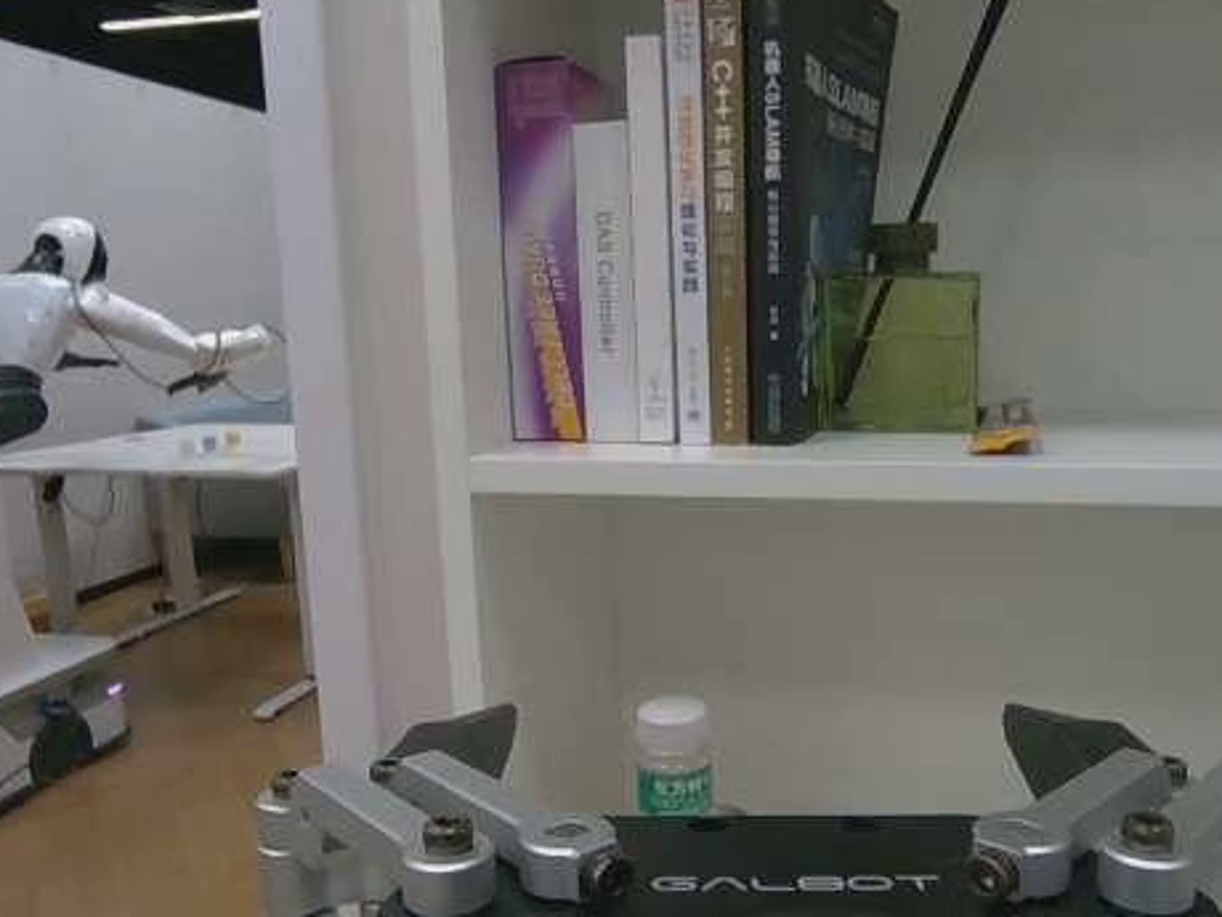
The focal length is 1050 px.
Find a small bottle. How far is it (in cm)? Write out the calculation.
Position in the image: (670, 729)
Endpoints: (639, 757), (711, 754)
Size in the image = sqrt((711 - 639)^2 + (757 - 754)^2) = 72 px
True size: about 3.9 cm
Distance from the camera = focal length * true size / size in the image = 1050 * 3.9 / 72 = 56.9 cm
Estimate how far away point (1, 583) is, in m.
2.460
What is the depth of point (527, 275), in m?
0.571
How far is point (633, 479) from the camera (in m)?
0.515
